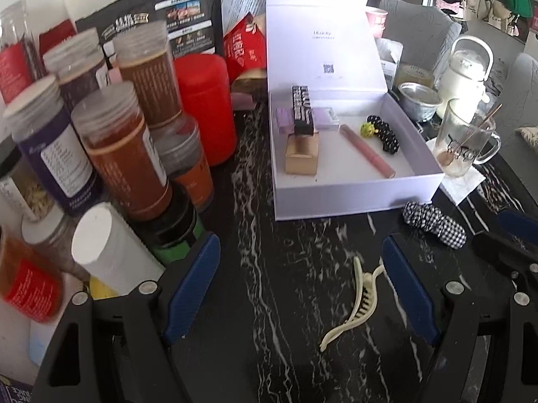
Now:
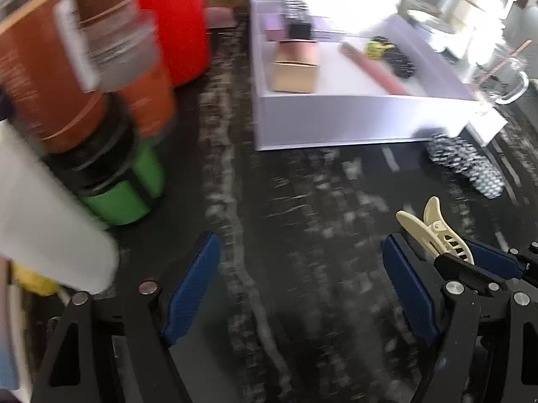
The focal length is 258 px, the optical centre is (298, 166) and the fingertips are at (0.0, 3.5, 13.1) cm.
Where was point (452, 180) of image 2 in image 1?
[421, 237]
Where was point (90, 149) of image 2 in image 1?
[163, 220]
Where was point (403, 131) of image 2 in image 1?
[382, 203]
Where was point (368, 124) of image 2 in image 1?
[353, 201]
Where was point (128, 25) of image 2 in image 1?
[179, 131]
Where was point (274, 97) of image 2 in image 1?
[285, 188]
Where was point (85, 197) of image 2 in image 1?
[155, 249]
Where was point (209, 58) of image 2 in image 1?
[236, 142]
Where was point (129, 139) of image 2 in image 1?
[190, 215]
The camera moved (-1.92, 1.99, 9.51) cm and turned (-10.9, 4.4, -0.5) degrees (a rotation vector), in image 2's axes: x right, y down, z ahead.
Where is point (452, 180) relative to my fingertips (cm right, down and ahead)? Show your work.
In image 1: (421, 237)
Lens distortion: too large to triangulate
Estimated depth: about 22.5 cm
Right of the camera: about 15.3 cm
Down from the camera: about 1.4 cm
Offset = (right, down, depth) - fingertips = (15.3, 1.4, 22.5) - (0.0, 3.5, 13.1) = (15.3, -2.1, 9.4) cm
Would the fingertips close on that exact spot? no
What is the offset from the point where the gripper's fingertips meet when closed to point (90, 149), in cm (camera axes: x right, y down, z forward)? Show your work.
In image 1: (163, 220)
Lens distortion: too large to triangulate
Estimated depth: about 11.4 cm
Right of the camera: about -12.1 cm
Down from the camera: about -1.0 cm
Offset = (right, down, depth) - fingertips = (-12.1, -1.0, 11.4) - (0.0, 3.5, 13.1) = (-12.1, -4.5, -1.7) cm
Would the fingertips close on that exact spot? no
